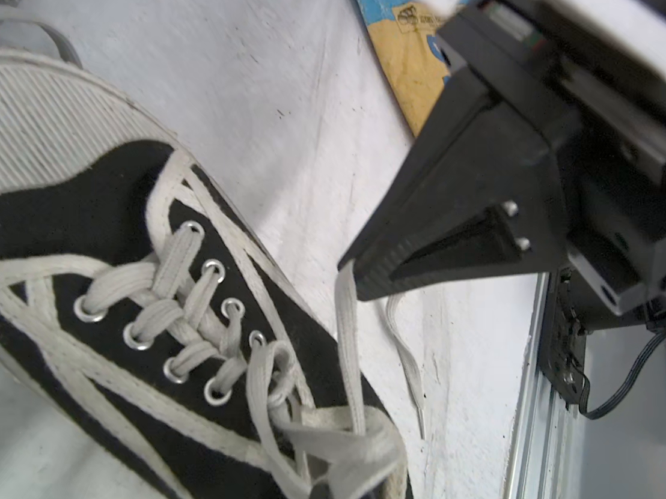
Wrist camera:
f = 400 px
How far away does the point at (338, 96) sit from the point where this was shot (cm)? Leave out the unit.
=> 27.4
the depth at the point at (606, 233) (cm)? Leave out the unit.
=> 11.8
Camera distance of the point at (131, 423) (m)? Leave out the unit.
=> 0.110
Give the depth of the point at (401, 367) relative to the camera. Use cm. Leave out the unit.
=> 25.3
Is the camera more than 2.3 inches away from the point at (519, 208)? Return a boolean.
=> True
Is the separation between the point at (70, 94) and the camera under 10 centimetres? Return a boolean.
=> False
